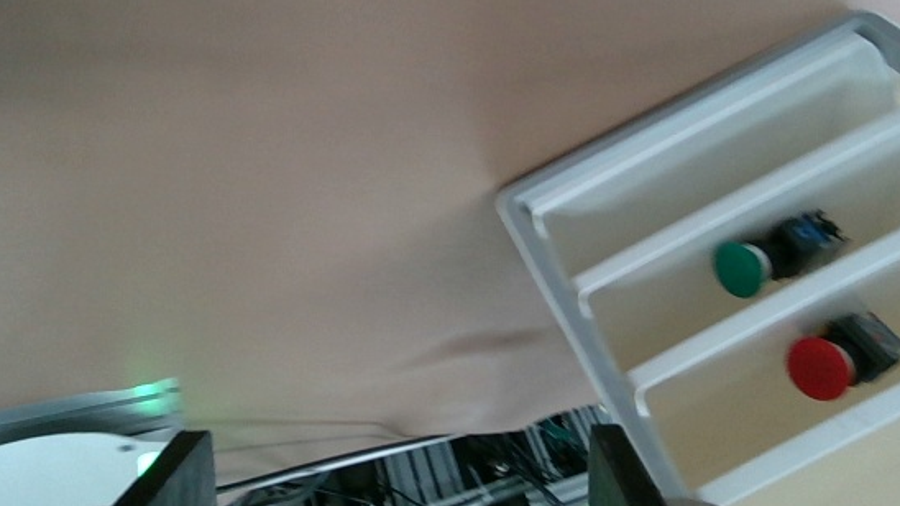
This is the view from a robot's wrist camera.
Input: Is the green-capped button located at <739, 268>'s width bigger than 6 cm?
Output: Nope
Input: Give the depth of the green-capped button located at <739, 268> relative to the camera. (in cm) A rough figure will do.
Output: 41 cm
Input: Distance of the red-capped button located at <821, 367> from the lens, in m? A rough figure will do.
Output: 0.38 m
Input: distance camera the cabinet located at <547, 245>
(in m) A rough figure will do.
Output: 0.42 m
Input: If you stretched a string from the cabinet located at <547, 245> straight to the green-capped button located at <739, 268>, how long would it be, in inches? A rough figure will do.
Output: 5 in
